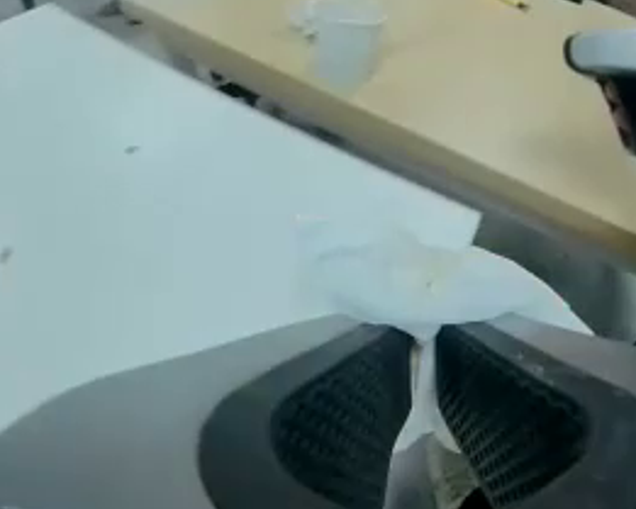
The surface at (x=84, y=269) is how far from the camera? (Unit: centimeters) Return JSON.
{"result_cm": 21.2}

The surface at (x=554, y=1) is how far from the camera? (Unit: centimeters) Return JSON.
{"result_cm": 61.7}

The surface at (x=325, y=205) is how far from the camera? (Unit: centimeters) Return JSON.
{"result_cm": 24.4}

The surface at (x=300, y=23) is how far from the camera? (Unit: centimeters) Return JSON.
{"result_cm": 38.0}

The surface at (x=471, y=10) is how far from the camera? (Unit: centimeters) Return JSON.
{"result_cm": 50.0}

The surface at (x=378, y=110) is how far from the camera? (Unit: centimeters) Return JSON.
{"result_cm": 31.2}

